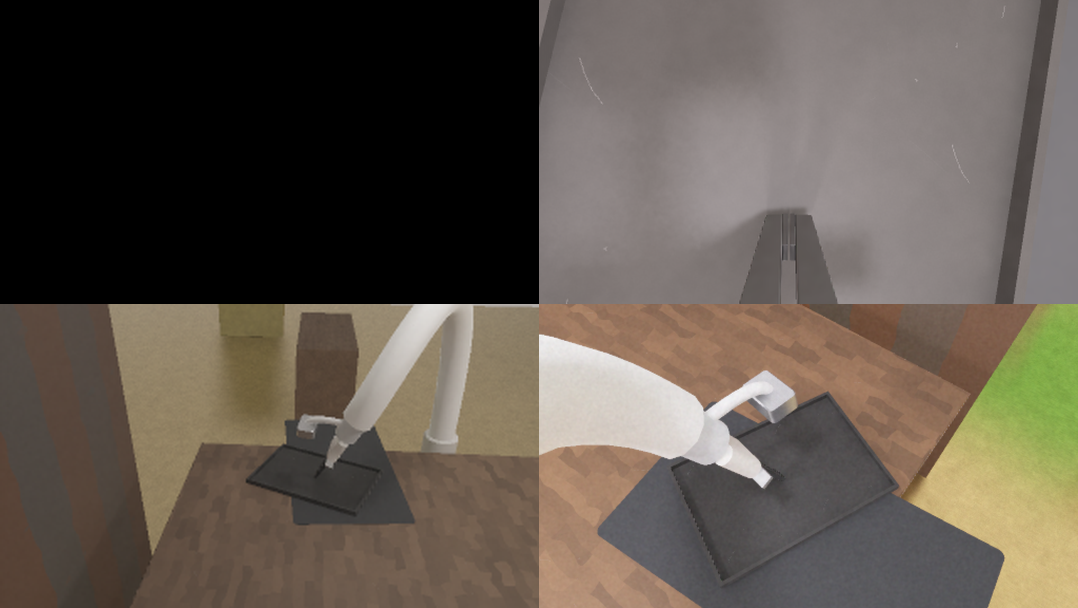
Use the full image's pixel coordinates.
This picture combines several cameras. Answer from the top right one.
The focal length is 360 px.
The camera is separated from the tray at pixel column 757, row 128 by 0.133m.
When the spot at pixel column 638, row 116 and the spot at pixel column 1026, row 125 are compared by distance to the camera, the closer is the spot at pixel column 638, row 116.
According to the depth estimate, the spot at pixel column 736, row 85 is 0.132m from the camera.
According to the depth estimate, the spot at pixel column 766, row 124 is 0.134m from the camera.
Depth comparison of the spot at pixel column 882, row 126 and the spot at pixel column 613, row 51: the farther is the spot at pixel column 882, row 126.
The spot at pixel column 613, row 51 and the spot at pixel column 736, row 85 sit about 0.044m from each other.
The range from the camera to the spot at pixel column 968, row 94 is 0.156m.
